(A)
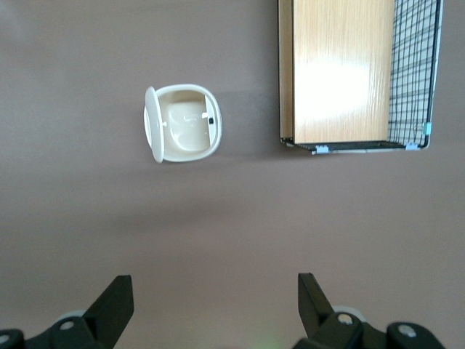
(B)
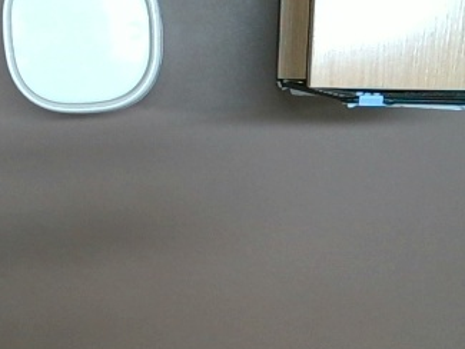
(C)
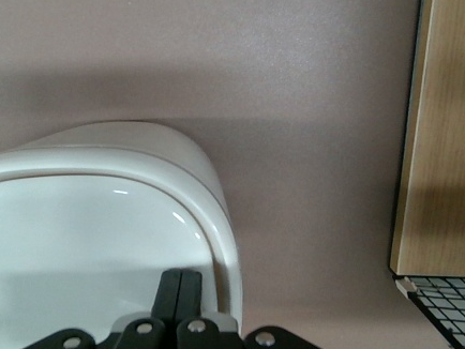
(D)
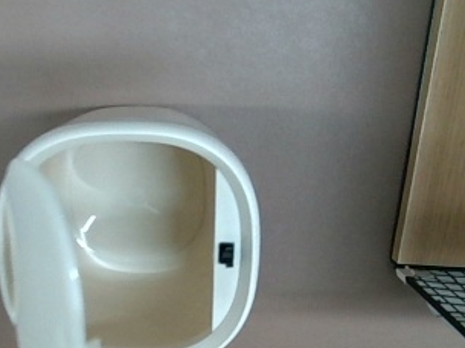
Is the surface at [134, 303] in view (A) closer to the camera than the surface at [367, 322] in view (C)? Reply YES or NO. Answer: NO
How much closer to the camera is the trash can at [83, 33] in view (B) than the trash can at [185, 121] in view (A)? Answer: 153mm
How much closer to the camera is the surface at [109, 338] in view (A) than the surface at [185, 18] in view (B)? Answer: 460mm
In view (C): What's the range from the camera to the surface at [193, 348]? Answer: 102mm
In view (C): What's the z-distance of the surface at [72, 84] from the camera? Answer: 261mm
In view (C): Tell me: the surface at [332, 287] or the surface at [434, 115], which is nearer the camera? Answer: the surface at [434, 115]
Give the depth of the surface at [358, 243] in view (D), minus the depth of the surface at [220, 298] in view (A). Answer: -248mm
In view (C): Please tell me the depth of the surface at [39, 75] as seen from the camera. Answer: 259mm
